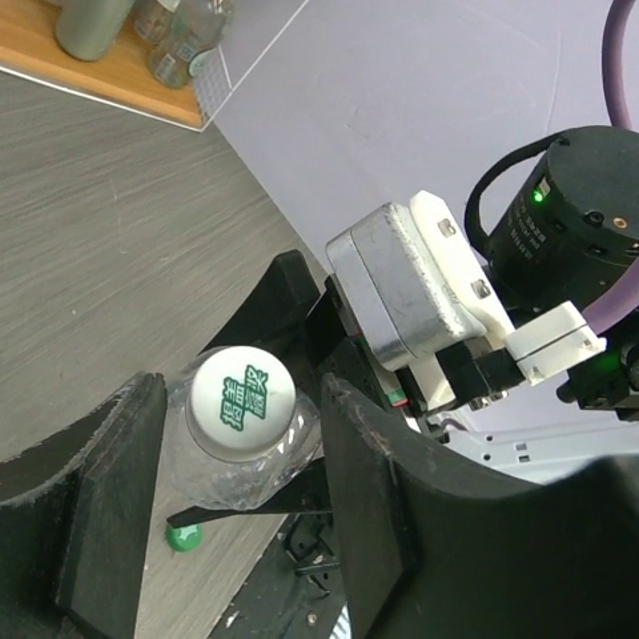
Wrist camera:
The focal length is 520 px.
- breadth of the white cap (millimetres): 28
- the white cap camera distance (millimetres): 136
